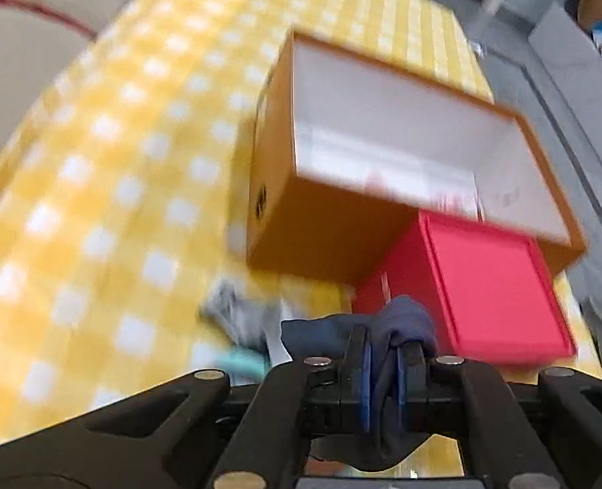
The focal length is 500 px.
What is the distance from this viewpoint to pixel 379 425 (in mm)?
116

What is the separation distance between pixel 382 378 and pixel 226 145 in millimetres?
409

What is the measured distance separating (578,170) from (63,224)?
1824 mm

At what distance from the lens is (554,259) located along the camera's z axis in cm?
41.4

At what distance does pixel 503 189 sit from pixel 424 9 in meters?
0.622

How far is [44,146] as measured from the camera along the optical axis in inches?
16.45

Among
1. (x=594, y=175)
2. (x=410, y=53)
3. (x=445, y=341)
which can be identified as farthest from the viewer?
(x=594, y=175)

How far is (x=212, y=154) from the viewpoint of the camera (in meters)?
0.482

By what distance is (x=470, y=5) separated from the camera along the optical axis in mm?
2514

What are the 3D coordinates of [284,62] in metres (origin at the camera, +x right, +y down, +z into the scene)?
(-0.018, -0.163, 0.434)

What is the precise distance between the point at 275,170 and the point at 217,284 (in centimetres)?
10.1

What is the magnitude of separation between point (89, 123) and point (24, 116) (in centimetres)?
7.1

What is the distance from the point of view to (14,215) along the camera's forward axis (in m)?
0.364

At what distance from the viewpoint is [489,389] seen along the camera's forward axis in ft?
0.281

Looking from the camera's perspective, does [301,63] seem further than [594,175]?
No

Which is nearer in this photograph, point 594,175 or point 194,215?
point 194,215

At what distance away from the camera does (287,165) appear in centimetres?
34.2

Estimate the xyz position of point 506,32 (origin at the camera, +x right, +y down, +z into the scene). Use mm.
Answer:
(1112, -1188, 2452)

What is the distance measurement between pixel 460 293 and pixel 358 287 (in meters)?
0.126

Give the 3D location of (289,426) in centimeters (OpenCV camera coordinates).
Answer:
(-0.3, 2.9, 7.8)

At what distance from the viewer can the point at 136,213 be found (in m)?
0.408

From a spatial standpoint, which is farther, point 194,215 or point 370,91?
point 370,91

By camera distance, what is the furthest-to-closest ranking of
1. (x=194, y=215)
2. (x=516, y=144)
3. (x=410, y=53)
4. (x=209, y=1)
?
(x=410, y=53) → (x=209, y=1) → (x=516, y=144) → (x=194, y=215)
